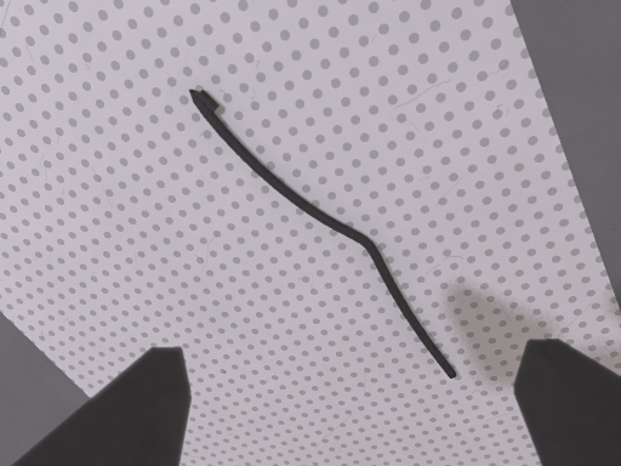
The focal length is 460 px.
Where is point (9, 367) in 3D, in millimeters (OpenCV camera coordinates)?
(-185, 82, 283)

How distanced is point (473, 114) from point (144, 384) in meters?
0.159

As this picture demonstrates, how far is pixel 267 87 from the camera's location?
0.188 m

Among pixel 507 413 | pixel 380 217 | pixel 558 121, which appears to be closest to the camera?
pixel 558 121

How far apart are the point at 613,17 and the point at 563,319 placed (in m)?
0.135

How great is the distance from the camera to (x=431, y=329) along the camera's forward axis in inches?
9.33

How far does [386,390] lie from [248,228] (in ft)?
0.403

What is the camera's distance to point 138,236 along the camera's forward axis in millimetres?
228

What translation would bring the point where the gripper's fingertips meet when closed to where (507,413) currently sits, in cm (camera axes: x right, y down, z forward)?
(10.2, 7.4, 16.5)

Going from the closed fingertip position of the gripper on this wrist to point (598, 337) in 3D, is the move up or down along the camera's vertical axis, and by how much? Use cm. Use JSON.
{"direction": "down", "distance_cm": 2.4}

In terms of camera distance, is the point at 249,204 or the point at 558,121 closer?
the point at 558,121

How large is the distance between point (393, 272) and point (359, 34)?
108 mm

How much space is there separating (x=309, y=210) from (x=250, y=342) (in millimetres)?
91

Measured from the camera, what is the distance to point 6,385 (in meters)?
0.292

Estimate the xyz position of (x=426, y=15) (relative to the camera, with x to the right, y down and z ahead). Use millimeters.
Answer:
(42, -80, 169)

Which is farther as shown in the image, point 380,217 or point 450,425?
point 450,425

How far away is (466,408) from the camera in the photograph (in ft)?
0.855

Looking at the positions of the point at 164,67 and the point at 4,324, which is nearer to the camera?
the point at 164,67

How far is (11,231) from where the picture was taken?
0.234 metres

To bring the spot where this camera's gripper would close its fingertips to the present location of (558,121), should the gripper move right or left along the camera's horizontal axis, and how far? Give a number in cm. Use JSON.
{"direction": "right", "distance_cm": 8.9}

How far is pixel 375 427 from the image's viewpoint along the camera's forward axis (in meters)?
0.276

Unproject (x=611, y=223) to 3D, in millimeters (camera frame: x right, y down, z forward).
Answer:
(131, -4, 201)

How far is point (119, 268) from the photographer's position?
0.239 metres

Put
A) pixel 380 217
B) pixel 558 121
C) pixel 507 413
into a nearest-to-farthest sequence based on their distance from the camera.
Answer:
pixel 558 121
pixel 380 217
pixel 507 413

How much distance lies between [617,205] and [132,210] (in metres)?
0.217

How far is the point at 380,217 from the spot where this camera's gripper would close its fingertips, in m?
0.123

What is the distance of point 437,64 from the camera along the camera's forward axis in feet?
0.581
